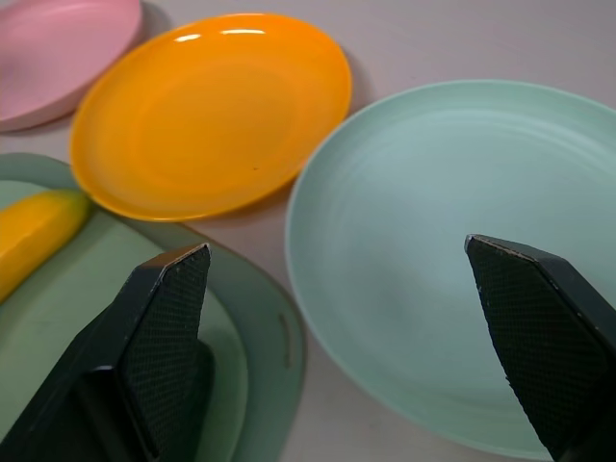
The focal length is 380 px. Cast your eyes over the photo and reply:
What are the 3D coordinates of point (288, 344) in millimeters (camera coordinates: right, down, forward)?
(-7, 54, 178)

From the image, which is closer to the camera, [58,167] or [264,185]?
[264,185]

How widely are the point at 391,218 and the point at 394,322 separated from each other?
57 millimetres

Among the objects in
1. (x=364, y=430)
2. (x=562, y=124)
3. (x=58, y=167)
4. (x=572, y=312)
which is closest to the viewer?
(x=572, y=312)

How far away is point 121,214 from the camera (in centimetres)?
21.6

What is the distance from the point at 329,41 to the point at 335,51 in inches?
0.41

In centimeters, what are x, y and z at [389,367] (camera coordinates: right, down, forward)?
(3.6, 5.8, 16.0)

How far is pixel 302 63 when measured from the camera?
0.928ft

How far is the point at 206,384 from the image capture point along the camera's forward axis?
0.563ft

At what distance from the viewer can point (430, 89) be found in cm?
22.6

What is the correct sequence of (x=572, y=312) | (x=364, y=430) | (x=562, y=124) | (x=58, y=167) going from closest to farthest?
(x=572, y=312) → (x=364, y=430) → (x=562, y=124) → (x=58, y=167)

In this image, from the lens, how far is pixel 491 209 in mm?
198

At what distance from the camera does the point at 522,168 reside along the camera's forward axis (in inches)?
8.14

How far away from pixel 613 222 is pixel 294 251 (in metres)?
0.157

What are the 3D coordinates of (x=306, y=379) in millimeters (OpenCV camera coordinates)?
(1, 67, 169)

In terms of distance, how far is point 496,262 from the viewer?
8.6 cm

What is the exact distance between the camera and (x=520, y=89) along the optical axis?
22.0 cm

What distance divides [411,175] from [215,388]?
0.151m

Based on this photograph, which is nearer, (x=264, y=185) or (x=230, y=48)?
(x=264, y=185)

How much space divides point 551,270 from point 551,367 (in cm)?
1.8

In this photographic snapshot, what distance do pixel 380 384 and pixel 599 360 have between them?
0.098 m

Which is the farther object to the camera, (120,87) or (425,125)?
(120,87)

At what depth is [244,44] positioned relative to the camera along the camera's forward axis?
1.004 ft
